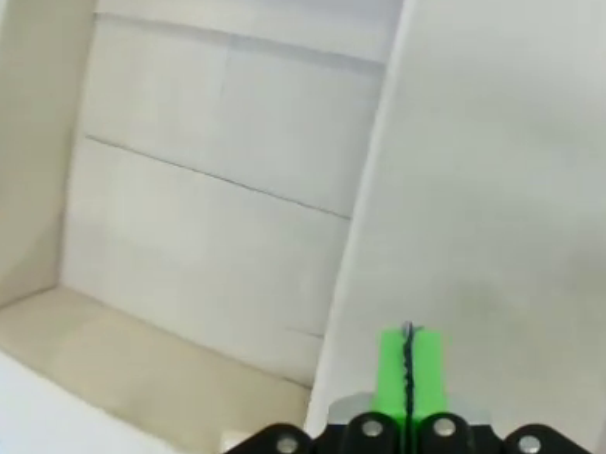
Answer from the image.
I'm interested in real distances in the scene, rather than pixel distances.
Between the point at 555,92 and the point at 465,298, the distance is 9.2 centimetres.
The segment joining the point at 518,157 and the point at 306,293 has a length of 18.9 centimetres.
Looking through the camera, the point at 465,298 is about 22.3 centimetres away.
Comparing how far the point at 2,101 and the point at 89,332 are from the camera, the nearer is the point at 2,101.
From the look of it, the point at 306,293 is 36.0 centimetres from the camera.
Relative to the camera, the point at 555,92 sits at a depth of 19.4 centimetres.
